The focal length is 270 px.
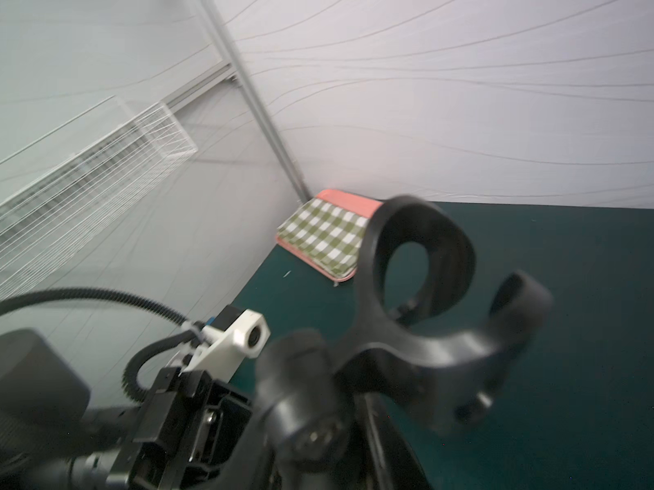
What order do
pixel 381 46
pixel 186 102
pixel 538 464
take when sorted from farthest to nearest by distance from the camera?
pixel 186 102, pixel 381 46, pixel 538 464

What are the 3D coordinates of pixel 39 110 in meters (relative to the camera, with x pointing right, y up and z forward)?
(-0.470, 0.205, 0.420)

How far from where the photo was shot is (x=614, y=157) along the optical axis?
0.411m

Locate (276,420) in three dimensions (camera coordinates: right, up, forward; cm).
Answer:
(-1.2, -3.8, 6.4)

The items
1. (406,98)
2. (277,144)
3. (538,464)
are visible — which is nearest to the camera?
(538,464)

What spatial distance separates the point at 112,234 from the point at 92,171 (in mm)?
115

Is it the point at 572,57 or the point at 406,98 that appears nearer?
the point at 572,57

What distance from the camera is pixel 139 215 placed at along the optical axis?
547 mm

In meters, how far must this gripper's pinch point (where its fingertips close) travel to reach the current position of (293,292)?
0.524

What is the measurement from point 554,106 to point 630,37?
8.9cm

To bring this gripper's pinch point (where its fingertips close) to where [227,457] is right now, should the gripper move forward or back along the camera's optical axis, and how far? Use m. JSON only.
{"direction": "forward", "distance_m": 0.091}

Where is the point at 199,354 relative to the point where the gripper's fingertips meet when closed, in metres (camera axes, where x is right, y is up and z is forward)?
(-0.110, -0.042, 0.145)

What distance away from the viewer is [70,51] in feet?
1.435

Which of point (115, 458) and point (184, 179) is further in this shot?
point (184, 179)

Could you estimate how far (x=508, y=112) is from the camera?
0.440 meters

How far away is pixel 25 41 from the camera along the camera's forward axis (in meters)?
0.398

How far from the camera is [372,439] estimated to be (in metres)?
0.066

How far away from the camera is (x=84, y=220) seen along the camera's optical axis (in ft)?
1.541

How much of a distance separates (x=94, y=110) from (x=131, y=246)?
0.241 metres

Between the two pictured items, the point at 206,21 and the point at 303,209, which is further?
the point at 303,209

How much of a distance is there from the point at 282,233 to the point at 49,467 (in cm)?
60.5

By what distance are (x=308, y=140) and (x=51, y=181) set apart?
516 millimetres

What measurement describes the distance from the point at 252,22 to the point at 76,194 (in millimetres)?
460

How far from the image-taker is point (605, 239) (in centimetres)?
42.5

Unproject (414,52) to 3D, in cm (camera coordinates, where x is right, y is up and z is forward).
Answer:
(13.9, 29.1, 44.6)

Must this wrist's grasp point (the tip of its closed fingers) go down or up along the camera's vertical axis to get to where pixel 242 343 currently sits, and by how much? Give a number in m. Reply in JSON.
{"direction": "down", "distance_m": 0.035}

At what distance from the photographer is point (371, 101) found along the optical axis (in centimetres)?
54.3
